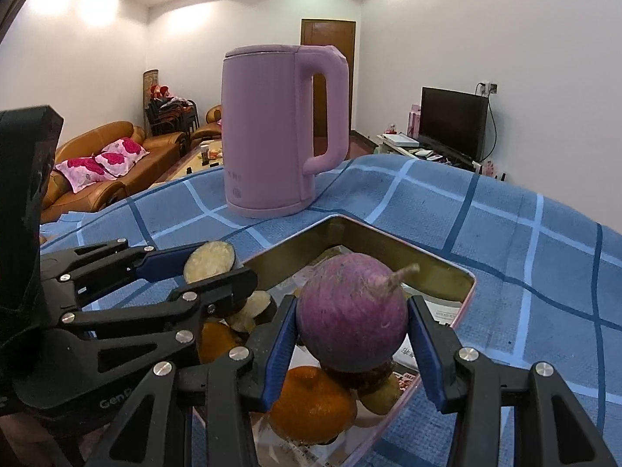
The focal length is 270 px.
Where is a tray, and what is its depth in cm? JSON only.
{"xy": [283, 456], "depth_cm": 11.0}
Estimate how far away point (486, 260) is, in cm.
27.0
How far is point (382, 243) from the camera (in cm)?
24.2
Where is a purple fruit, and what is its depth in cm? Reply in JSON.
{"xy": [351, 309], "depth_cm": 9.1}
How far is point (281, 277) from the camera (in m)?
0.235
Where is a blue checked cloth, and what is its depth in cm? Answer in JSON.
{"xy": [569, 293], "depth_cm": 22.6}
